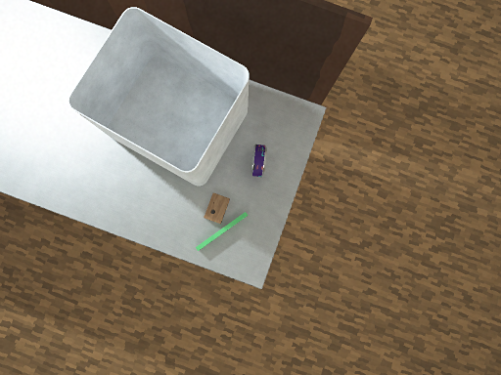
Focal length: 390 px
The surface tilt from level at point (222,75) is 90 deg.
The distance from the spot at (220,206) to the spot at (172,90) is 357 mm.
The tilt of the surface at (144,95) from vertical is 90 deg.
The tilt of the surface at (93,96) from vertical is 0 deg.
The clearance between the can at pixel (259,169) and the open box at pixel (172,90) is 66 mm.
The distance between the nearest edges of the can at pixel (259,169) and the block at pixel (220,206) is 85 mm.
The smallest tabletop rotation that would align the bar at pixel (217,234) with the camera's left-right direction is 36 deg.
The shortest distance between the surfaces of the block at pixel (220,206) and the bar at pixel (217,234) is 12 mm.
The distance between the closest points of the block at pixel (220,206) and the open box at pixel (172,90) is 36 mm.
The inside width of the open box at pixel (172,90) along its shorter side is 266 mm.
